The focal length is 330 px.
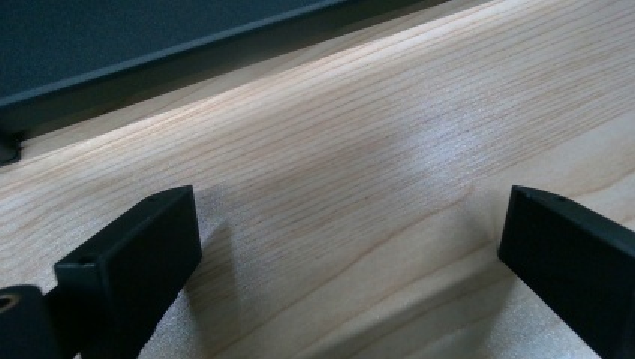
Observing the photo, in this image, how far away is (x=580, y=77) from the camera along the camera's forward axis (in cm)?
16.1

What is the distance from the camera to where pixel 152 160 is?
0.142 m

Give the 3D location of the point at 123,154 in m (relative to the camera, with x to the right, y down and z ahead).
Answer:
(-0.085, -0.011, 0.143)

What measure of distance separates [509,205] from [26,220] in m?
0.179

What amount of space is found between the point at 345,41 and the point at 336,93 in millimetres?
33

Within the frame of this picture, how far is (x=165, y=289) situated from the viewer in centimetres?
8.1

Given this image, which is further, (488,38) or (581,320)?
(488,38)

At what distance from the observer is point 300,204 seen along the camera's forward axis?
13.7cm

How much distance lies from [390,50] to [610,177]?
0.379ft

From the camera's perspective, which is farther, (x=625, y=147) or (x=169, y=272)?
(x=625, y=147)

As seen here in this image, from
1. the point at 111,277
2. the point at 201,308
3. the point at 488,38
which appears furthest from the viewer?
the point at 488,38

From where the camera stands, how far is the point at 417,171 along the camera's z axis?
0.143 metres

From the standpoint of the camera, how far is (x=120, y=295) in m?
0.065

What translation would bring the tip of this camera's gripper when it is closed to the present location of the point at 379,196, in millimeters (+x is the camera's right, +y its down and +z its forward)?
(17, 1, 27)

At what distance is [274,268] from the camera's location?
0.128 m

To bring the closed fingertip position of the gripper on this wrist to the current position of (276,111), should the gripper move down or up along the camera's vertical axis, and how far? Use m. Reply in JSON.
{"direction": "up", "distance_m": 0.038}

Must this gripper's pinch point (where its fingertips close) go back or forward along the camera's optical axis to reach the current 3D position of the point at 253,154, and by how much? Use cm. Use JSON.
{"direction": "forward", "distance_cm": 3.2}

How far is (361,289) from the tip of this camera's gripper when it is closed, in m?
0.040

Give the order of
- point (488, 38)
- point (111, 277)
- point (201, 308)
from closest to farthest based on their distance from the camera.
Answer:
point (111, 277)
point (201, 308)
point (488, 38)

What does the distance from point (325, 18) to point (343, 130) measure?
2.24 inches

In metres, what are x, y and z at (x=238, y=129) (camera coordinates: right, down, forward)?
(-0.035, -0.023, 0.149)

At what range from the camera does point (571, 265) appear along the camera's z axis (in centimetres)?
7.4

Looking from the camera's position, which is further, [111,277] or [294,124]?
[294,124]

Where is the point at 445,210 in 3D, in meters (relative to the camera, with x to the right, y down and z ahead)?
(0.055, 0.013, 0.137)

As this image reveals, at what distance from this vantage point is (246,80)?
0.158m

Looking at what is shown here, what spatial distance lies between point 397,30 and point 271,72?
0.071 m

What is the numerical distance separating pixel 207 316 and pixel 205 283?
0.47 inches
